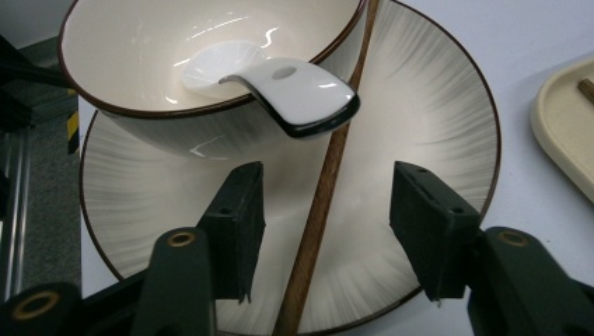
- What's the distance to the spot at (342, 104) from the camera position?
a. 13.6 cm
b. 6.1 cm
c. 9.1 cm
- b
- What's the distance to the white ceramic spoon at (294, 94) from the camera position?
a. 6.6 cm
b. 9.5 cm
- a
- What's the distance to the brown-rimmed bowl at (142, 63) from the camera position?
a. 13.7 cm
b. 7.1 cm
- a
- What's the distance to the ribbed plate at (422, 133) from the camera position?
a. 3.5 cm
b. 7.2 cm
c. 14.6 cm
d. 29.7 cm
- c
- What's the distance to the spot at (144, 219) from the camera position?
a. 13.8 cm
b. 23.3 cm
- a
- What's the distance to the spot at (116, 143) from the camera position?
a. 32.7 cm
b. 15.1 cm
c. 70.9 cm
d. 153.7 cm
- b
